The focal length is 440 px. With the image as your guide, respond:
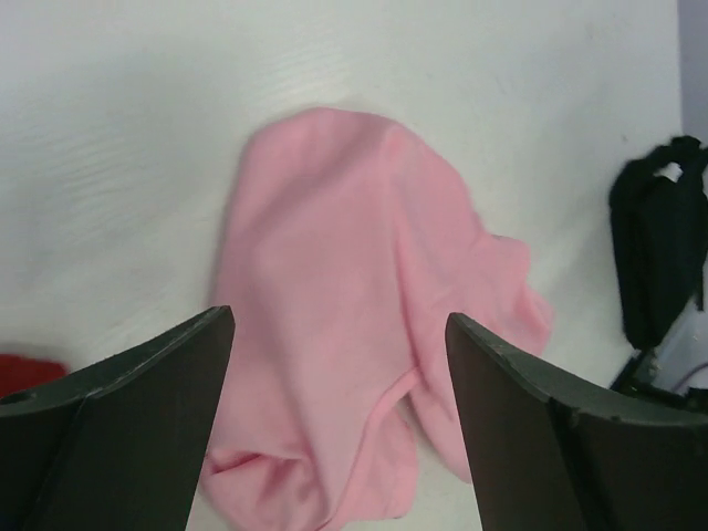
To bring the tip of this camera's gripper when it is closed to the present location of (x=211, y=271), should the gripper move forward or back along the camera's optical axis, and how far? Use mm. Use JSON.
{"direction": "forward", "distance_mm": 97}

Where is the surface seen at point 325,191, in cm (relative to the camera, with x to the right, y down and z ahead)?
(-1.7, -4.7, 26.4)

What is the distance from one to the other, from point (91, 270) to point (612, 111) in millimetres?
551

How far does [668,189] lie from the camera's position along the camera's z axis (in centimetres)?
55.7

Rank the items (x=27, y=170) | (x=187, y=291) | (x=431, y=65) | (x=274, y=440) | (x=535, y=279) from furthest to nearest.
(x=535, y=279)
(x=431, y=65)
(x=274, y=440)
(x=187, y=291)
(x=27, y=170)

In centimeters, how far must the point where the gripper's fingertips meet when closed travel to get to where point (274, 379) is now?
12.7

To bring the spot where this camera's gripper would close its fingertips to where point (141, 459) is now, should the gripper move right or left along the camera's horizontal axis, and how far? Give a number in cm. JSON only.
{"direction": "left", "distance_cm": 3.8}

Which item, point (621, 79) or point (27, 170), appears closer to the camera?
point (27, 170)

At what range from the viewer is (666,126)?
0.61m

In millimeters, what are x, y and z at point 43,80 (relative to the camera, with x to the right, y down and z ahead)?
(-136, -83, 188)

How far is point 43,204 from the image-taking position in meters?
0.19

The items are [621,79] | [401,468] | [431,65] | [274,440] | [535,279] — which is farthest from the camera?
[621,79]

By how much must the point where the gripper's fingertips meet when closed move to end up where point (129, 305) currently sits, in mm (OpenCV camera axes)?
(-110, 2, 73)

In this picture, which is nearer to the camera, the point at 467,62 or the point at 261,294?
the point at 261,294

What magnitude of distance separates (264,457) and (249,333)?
0.08 m

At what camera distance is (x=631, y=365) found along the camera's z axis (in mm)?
623

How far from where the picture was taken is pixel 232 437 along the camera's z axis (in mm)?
259

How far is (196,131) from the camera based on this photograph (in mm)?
230

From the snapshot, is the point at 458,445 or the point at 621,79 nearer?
the point at 458,445

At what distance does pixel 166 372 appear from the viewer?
0.326ft

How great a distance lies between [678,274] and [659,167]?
15.8cm

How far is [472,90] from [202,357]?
1.066ft

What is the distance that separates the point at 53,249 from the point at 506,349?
0.20 meters

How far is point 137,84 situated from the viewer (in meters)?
0.21

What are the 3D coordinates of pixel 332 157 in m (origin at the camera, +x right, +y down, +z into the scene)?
(-0.013, -0.071, 0.277)

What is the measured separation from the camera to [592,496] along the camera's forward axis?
61mm

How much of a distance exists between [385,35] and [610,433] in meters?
0.30
